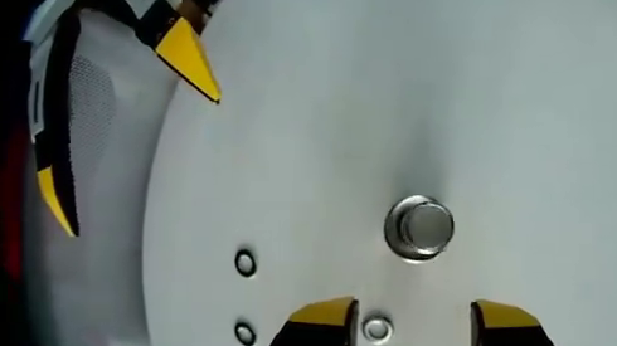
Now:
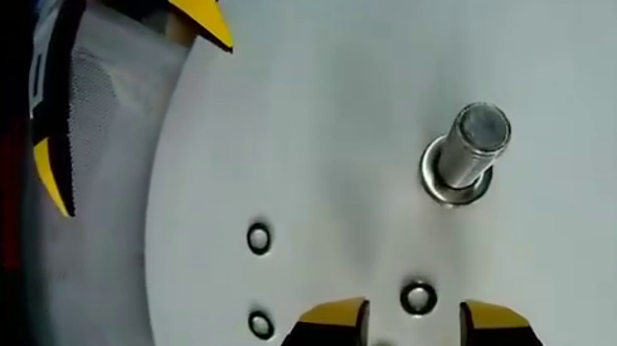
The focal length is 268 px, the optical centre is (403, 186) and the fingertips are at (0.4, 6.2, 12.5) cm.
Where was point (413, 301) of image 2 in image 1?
[371, 330]
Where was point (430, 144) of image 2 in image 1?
[399, 201]
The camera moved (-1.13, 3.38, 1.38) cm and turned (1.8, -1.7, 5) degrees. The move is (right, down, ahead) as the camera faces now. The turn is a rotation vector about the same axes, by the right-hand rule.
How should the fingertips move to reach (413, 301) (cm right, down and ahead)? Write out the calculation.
Same point in image 1: (371, 330)
Lens distortion: too large to triangulate
Depth by eye ≈ 12.9 cm
Right of the camera ≈ 0.5 cm
Down from the camera ≈ 5.9 cm
Offset = (right, down, depth) - fingertips = (0.5, 5.9, 12.9) - (0.4, 6.2, 12.5) = (0.1, -0.3, 0.4) cm
Would the fingertips close on that exact spot? yes
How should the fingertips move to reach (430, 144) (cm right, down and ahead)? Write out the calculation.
Same point in image 1: (399, 201)
Lens distortion: small
Without the rotation = (399, 201) rotated by (-1.8, 1.7, -5) degrees = (409, 209)
Parallax in y = 209 - 144 = 65 px
Pixels from centre = 209 - 186 = 23 px
Depth = (focal length * move down - pixels from centre * move ahead) / parallax = (268 * 3.38 - 23 * 1.38) / 65 = (905.84 - 31.74) / 65 = 874.1 / 65 = 13.4 cm
Right of the camera = (x - centre x) * depth / focal length = (430 - 403) * 13.4 / 268 = 1.4 cm
Down from the camera = (y - centre y) * depth / focal length = (144 - 186) * 13.4 / 268 = -2.1 cm
Offset = (right, down, depth) - fingertips = (1.4, -2.1, 13.4) - (0.4, 6.2, 12.5) = (1.0, -8.3, 0.9) cm
Would the fingertips close on that exact spot? no
